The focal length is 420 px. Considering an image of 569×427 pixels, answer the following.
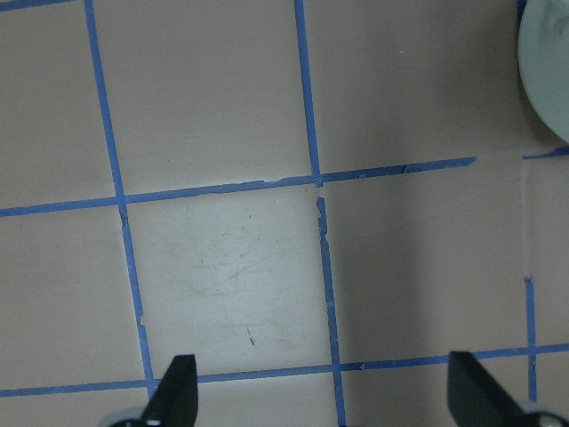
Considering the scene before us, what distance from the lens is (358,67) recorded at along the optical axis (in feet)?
1.507

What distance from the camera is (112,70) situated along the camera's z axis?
1.539ft

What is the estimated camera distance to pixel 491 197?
479 mm

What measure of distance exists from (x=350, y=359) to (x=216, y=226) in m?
0.235

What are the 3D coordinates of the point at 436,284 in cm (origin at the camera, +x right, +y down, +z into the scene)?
(17.4, 8.6, 49.9)

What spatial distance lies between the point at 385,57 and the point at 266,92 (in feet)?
0.449

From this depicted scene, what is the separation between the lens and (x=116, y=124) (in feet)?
1.576

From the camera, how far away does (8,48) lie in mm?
468

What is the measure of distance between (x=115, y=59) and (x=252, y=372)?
40.8 centimetres

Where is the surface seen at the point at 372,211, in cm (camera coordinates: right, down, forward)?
(9.4, -0.2, 48.7)

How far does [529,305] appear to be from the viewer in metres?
0.499

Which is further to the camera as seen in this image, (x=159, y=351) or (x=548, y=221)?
(x=159, y=351)

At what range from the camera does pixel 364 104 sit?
0.466 metres

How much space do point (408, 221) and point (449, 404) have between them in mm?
367

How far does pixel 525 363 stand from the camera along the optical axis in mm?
512

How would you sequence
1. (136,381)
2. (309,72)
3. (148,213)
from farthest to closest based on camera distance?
(136,381) → (148,213) → (309,72)

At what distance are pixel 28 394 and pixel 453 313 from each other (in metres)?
0.557

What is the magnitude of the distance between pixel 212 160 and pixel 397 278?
260mm

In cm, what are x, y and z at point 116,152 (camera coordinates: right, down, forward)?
(-20.6, -7.0, 48.6)

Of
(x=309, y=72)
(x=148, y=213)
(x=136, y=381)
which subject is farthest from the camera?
(x=136, y=381)

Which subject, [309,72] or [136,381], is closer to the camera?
[309,72]

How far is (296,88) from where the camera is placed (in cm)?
46.6
